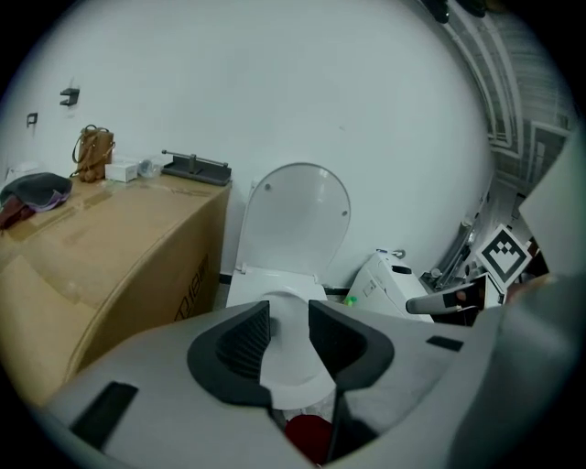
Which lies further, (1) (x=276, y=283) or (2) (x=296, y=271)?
(2) (x=296, y=271)

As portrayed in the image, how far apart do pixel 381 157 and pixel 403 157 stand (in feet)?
0.581

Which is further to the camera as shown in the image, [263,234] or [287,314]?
[287,314]

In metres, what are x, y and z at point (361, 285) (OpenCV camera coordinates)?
(0.468, 0.347, 0.849)

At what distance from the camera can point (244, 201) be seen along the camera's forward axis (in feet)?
2.007

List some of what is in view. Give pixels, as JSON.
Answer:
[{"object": "bowl", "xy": [291, 366]}]

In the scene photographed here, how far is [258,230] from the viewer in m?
0.427

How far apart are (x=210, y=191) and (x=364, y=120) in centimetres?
73.6

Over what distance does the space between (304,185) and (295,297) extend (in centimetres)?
40.6

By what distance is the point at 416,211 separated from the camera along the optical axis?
0.816 m

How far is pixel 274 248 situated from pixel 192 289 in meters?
0.277

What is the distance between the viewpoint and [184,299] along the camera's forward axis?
0.264 metres

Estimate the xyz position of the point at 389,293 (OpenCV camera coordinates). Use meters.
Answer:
(0.543, 0.331, 0.643)

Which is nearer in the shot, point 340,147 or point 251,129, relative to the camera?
point 251,129

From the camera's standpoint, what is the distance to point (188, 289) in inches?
11.25

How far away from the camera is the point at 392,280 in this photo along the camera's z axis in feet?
2.157

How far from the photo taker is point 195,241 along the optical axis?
29.8cm

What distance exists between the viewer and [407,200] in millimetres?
756
